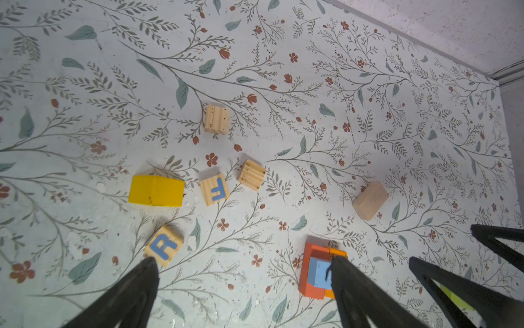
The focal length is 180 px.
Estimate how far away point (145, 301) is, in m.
0.083
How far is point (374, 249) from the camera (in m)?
0.294
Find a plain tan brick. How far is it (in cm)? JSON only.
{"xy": [370, 200], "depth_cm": 28.8}
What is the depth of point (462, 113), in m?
0.417
